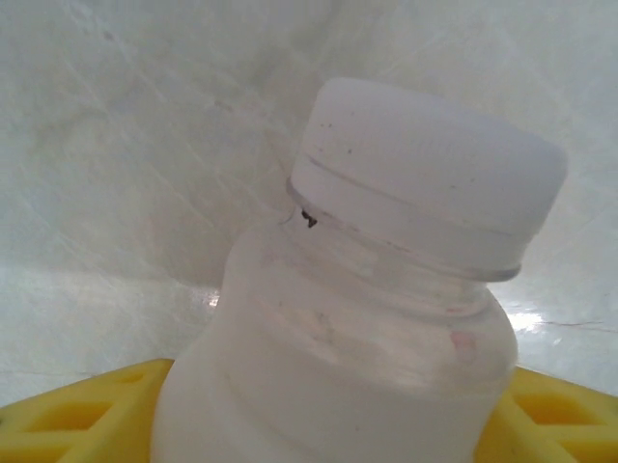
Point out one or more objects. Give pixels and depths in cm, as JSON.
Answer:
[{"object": "white cap", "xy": [425, 183], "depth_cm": 9.2}]

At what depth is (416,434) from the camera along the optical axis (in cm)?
6.6

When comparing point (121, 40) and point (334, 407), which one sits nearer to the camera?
point (334, 407)

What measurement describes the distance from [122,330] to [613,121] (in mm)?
155

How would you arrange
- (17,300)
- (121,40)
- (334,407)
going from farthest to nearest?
(17,300), (121,40), (334,407)

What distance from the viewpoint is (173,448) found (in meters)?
0.070

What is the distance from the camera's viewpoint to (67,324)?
0.121 metres

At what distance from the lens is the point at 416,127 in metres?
0.092

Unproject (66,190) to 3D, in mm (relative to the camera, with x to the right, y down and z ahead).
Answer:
(-67, -12, 106)

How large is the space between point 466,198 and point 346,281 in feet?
0.129

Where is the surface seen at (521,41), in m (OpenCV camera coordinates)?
(0.054, -0.047, 0.093)

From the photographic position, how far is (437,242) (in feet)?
0.305

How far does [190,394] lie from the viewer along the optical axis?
0.072 m

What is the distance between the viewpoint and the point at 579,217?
108 mm

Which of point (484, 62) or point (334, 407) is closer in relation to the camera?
point (334, 407)

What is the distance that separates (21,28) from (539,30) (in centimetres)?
12.7

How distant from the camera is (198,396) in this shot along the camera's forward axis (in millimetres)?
71
